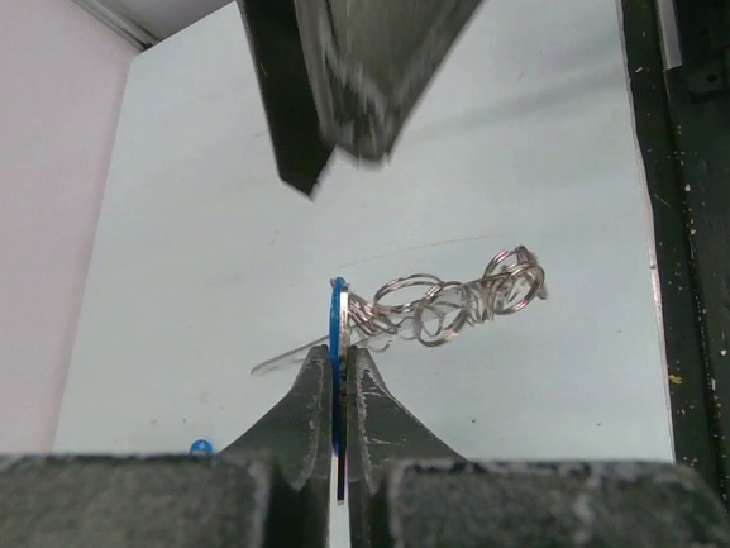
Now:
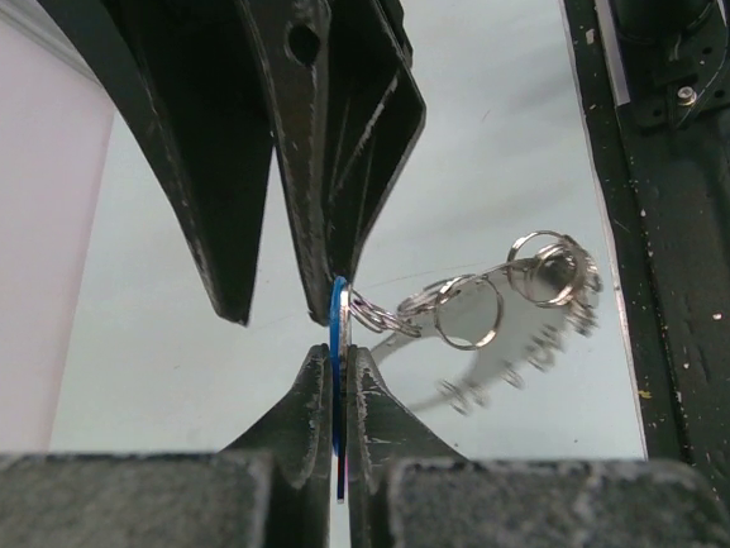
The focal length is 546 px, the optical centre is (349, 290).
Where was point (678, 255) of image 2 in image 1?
[723, 234]
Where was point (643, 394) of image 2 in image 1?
[673, 379]
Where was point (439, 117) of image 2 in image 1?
[471, 75]
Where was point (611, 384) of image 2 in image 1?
[640, 367]
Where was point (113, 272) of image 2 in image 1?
[127, 227]
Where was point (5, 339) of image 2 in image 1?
[19, 291]
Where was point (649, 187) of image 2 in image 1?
[696, 160]
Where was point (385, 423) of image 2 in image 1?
on the gripper
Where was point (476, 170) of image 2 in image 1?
[508, 134]
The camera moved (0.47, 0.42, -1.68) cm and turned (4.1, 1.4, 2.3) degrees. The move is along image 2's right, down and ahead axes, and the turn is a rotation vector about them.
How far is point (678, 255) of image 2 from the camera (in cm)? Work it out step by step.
Match in image 1: (723, 234)
Lens distortion: small
Corrected for the turn = (723, 234) rotated by (-4.1, -1.4, -2.3) degrees = (700, 259)
Parallax in x = 700 - 678 = 22 px
Pixels from centre = 700 - 349 = 351 px
Depth = (focal length * move right - pixels from centre * move ahead) / parallax = (546 * 0.47 - 351 * (-1.68)) / 22 = (256.62 - (-589.68)) / 22 = 846.3 / 22 = 38.5 cm
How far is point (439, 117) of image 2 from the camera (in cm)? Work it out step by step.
Match in image 1: (471, 75)
Lens distortion: small
Corrected for the turn = (471, 75) rotated by (-4.1, -1.4, -2.3) degrees = (447, 116)
Parallax in x = 447 - 439 = 8 px, too small to triangulate
Estimated depth ~ 53.8 cm
